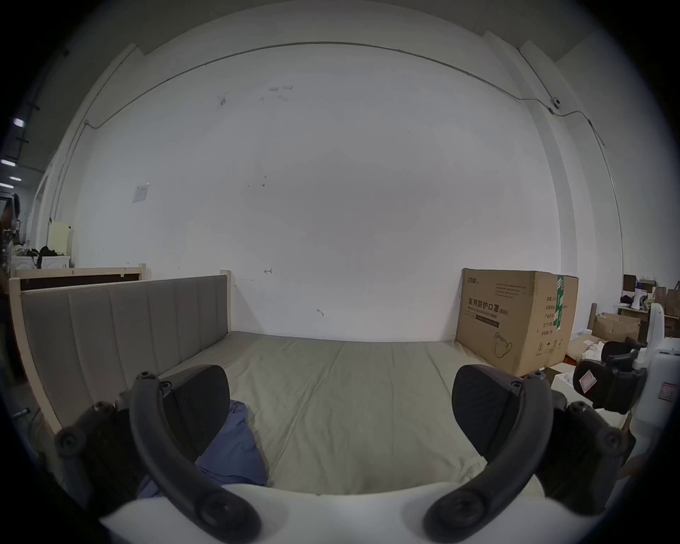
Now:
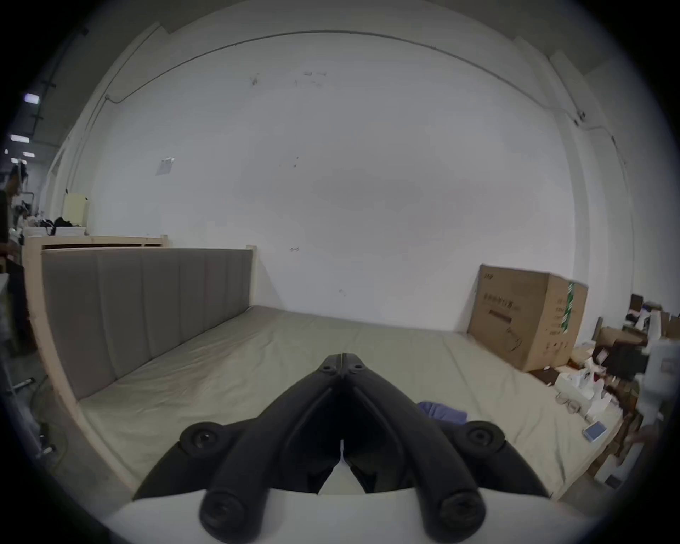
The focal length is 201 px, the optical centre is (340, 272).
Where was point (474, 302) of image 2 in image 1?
[459, 308]
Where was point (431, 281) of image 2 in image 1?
[411, 292]
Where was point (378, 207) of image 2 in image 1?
[349, 221]
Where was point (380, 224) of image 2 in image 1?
[353, 239]
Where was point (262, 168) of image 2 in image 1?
[231, 190]
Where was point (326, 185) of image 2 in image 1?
[295, 203]
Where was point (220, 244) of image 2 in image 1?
[196, 270]
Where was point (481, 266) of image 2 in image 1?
[464, 270]
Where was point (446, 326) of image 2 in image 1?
[432, 335]
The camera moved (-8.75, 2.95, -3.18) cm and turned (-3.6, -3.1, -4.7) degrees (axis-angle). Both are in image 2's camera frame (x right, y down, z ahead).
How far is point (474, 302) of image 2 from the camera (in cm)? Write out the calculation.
Same point in image 1: (459, 308)
Lens distortion: too large to triangulate
Depth by eye ~ 121.5 cm
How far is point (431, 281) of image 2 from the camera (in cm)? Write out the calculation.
Same point in image 1: (411, 292)
Lens distortion: small
Corrected for the turn = (411, 292) rotated by (3.6, 3.1, 4.7) degrees = (422, 286)
Parallax in x = 422 - 431 = -9 px, too small to triangulate
Depth by eye ~ 121.4 cm
